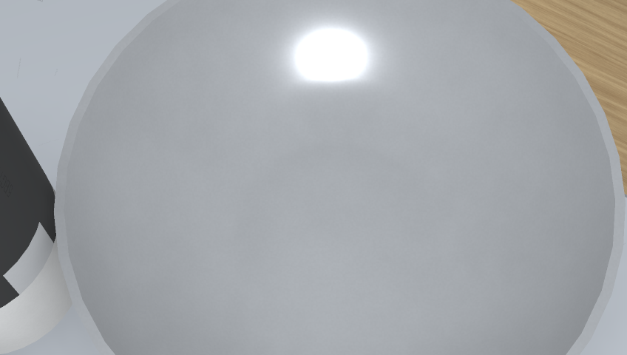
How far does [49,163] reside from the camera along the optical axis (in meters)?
0.383

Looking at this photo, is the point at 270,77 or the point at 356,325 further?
the point at 270,77

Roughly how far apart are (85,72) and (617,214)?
0.638ft

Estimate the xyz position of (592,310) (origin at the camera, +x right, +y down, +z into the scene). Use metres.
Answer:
(0.079, 0.038, 0.310)

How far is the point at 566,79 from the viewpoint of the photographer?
34.2cm

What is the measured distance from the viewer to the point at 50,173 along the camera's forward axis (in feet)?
1.252

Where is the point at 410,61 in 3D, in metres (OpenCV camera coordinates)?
(0.034, -0.040, 0.376)

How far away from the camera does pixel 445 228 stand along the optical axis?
0.368 m

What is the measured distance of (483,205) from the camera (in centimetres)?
36.7

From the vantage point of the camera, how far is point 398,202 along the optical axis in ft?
1.220

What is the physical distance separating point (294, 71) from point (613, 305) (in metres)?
0.134

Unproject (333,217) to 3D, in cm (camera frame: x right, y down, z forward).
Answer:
(0.7, 1.4, 37.0)

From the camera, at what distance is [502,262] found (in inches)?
14.00

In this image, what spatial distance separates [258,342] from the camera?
35.2cm

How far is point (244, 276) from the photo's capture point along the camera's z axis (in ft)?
1.187

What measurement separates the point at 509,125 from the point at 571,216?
1.58 inches

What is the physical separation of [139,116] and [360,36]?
0.081m

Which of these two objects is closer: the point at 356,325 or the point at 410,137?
the point at 356,325

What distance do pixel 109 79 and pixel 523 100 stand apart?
0.134m

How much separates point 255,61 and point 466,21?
73mm
